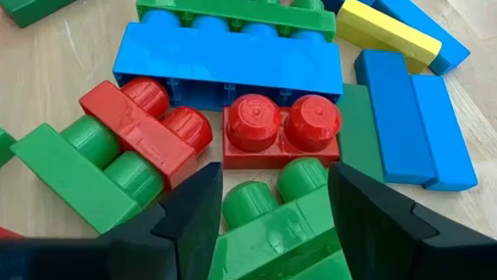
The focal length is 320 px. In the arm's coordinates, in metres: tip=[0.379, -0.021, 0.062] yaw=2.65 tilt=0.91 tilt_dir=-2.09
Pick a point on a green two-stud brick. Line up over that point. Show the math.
Green two-stud brick: pixel (274, 224)
Going straight down, the gripper lands at: (266, 208)
Offset right in the picture ≈ 0.003 m
Offset up in the picture ≈ -0.008 m
Picture right, in the arm's axes = (cos(yaw), sin(yaw)) = (cos(2.65), sin(2.65)) = (-0.882, 0.472)
Picture up, in the arm's axes = (-sin(yaw), cos(yaw)) = (-0.472, -0.882)
Move = offset right · picture right + offset up · picture up = 0.003 · (-0.882, 0.472) + (-0.008) · (-0.472, -0.882) = (0.001, 0.008) m
Goal = tip + move = (0.379, -0.021) + (0.001, 0.008) = (0.380, -0.013) m
Distance to move = √(0.001² + 0.008²) = 0.008 m
Lined up already (within 0.02 m)? 0.008 < 0.02, so yes
